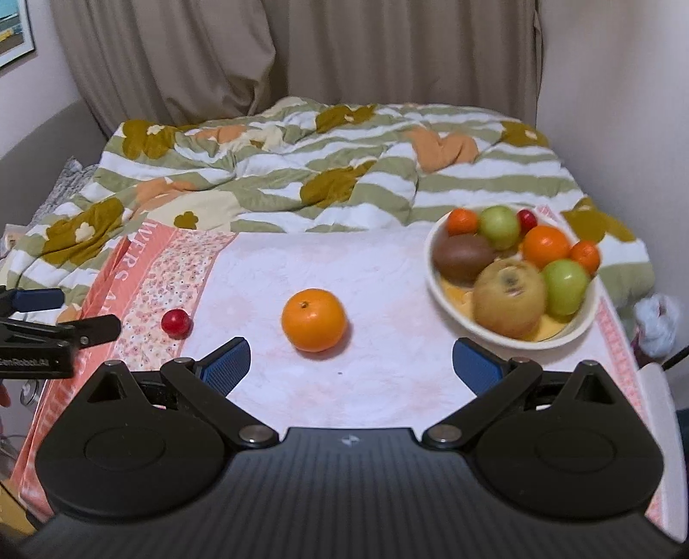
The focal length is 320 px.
Ignoring how they appear in the image, which is smaller: the small red fruit near (175, 323) or the loose orange near (313, 319)?
1: the loose orange 2: the small red fruit
2
Could you check if the white bowl near (577, 331) is to the left or right of the loose orange near (313, 319) in this image?
1: left 2: right
2
Pretend the robot grabs the small red fruit near (175, 323) and brings it to the loose orange near (313, 319). Does the gripper carry it left or right in the frame?
1: left 2: right
2
